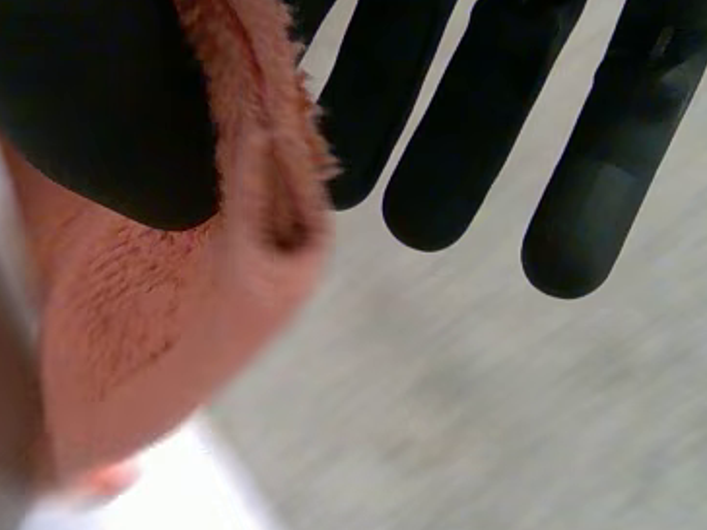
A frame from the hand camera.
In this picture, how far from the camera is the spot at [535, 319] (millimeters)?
509
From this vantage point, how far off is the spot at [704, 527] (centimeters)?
49.4
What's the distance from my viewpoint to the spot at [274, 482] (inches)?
21.0
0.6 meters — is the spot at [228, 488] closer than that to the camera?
Yes
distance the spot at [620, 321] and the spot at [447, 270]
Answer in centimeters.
11.6
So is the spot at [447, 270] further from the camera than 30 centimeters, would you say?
Yes
